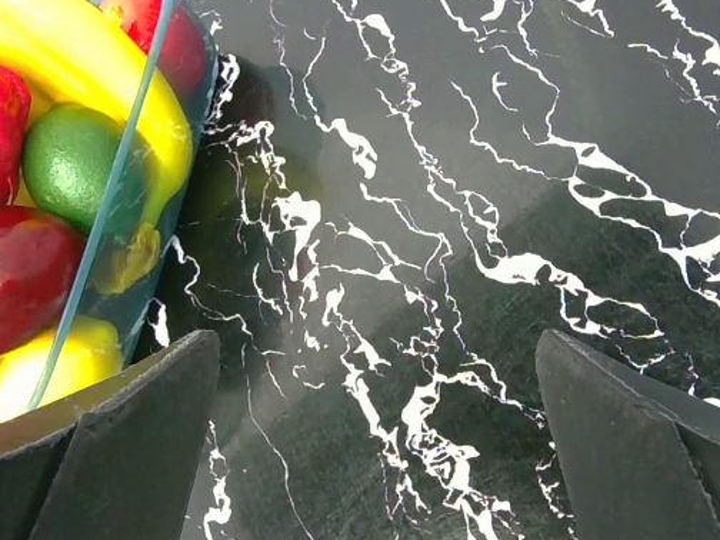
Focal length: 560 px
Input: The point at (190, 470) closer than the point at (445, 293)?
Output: Yes.
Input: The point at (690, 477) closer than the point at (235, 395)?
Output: Yes.
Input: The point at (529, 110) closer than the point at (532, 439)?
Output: No.
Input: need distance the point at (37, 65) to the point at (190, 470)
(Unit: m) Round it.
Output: 0.30 m.
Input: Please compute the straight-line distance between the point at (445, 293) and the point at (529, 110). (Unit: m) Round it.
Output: 0.10 m.
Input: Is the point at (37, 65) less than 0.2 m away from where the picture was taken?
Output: No.
